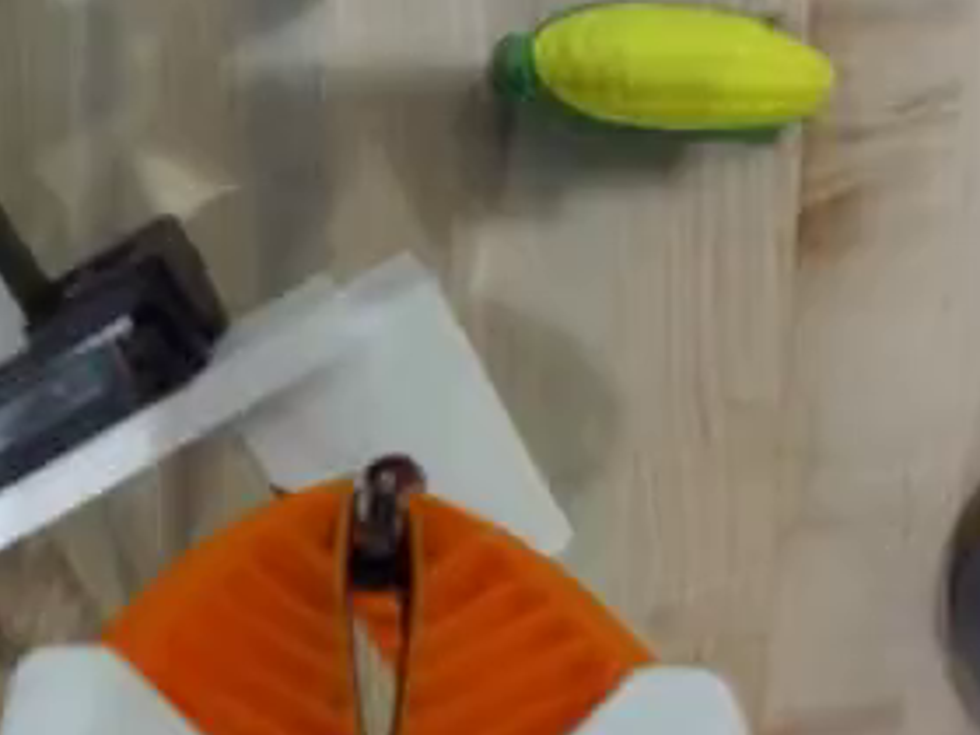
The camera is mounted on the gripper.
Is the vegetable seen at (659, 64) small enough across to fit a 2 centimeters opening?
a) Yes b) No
b) No
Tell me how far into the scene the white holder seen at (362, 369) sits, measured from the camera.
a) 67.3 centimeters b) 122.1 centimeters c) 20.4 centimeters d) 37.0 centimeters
c) 20.4 centimeters
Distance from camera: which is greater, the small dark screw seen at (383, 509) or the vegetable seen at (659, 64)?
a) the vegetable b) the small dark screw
a) the vegetable
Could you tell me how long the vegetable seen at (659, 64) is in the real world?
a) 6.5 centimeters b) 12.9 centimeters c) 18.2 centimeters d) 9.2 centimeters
d) 9.2 centimeters
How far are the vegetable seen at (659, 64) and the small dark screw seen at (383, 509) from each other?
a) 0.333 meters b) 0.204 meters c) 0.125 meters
b) 0.204 meters
